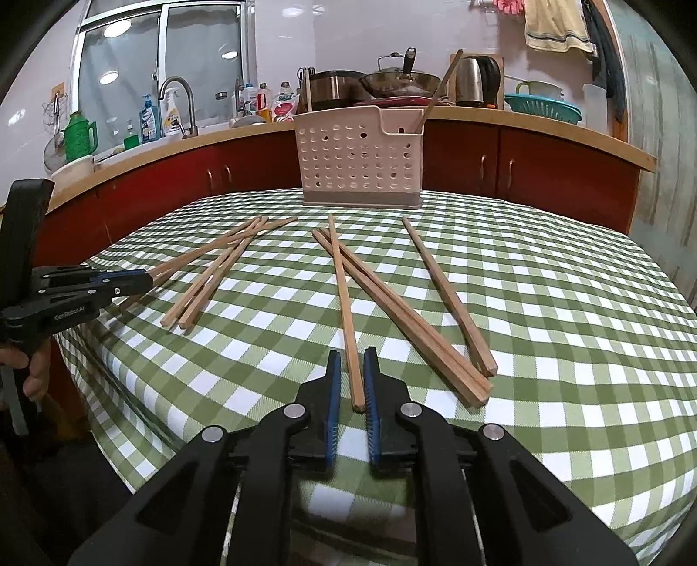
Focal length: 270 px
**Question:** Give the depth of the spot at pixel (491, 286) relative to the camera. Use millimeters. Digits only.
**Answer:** 180

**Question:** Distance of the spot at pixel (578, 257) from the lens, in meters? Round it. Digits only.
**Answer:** 0.22

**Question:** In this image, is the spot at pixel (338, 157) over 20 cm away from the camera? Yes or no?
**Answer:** Yes

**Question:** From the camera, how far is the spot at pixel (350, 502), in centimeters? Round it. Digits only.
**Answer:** 7

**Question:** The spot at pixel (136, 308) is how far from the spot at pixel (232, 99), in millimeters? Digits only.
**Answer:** 1452

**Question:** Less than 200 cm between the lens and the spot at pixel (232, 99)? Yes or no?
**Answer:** Yes

